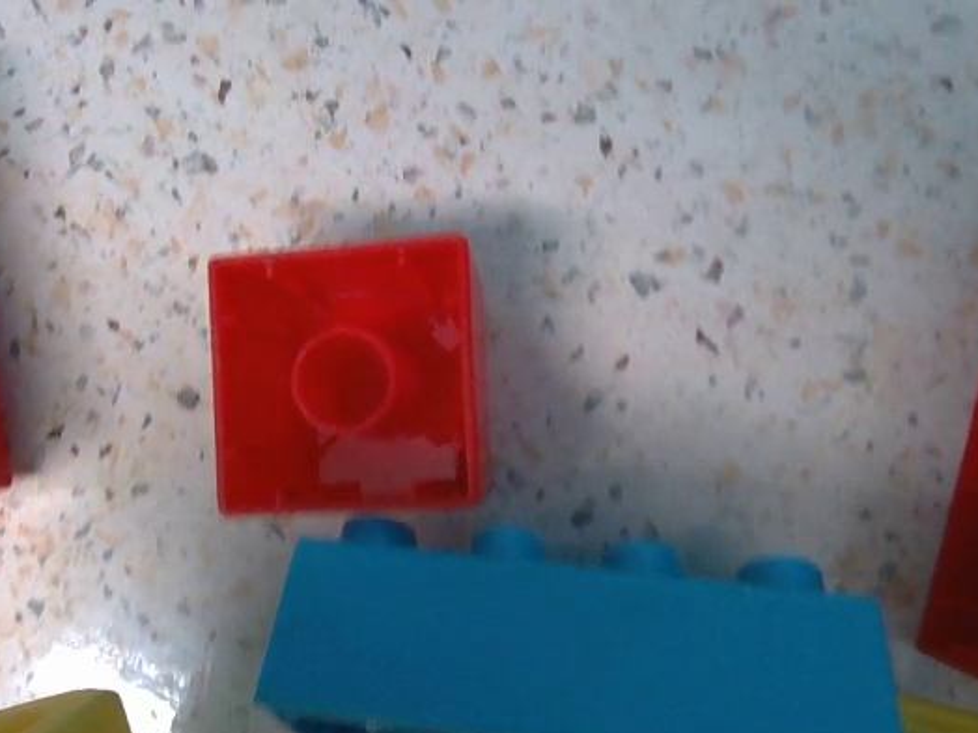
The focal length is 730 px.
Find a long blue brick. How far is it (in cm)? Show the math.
Location: (577, 681)
Opposite edges: (275, 621), (898, 705)
Apparent size = √((898 − 275)² + (705 − 621)²) = 629 px
Physical size ≈ 6.3 cm
Distance = focal length × physical size / apparent size = 730 × 6.3 / 629 = 7.3 cm
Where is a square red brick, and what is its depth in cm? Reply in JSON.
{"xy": [348, 373], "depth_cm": 9.2}
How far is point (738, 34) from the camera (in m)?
0.104
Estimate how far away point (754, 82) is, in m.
0.104
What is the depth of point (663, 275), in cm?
10.5
